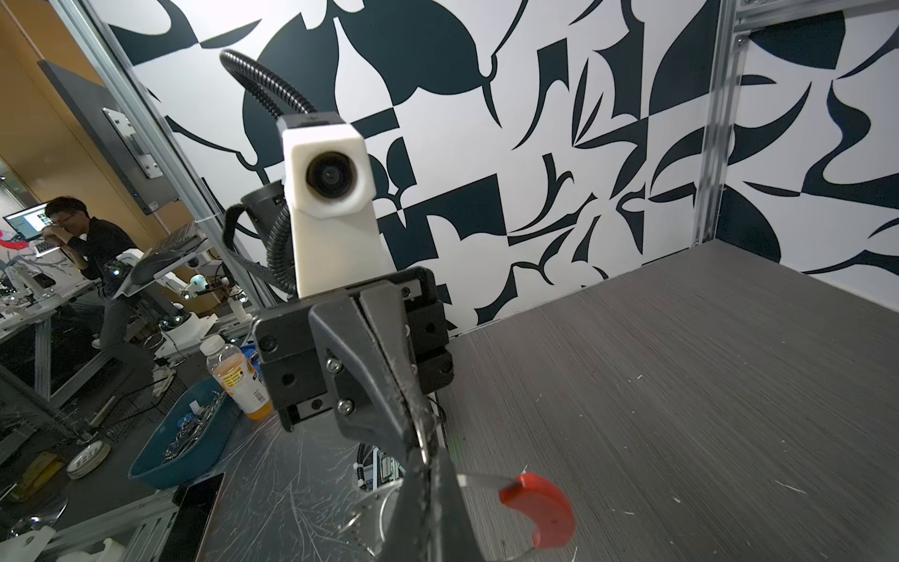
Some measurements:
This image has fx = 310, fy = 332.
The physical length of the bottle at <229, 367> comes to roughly 20.1 cm.
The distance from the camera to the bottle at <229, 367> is 64.4 cm.
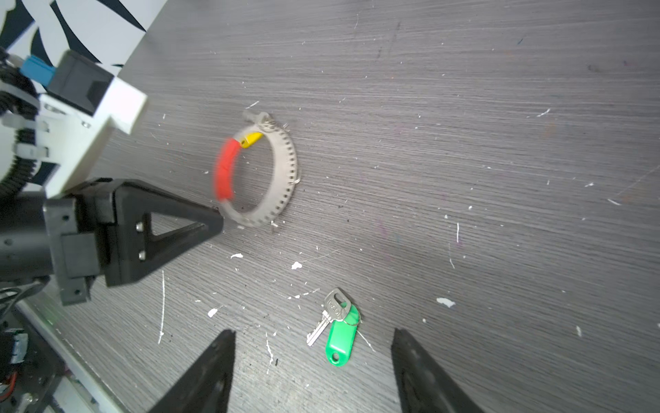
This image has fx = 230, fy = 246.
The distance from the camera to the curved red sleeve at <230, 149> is 32.4 cm.
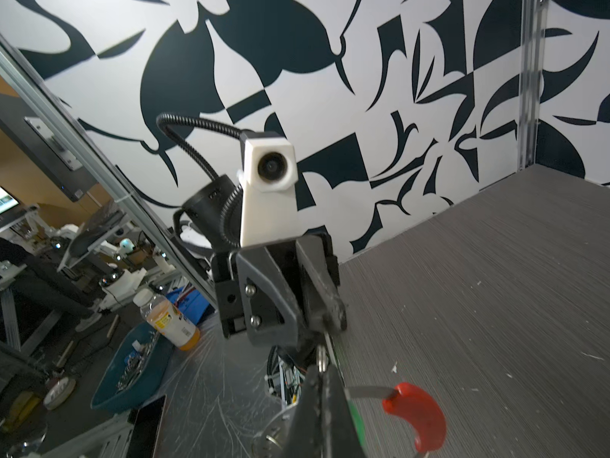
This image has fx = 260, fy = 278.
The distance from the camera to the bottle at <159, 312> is 66.3 cm.
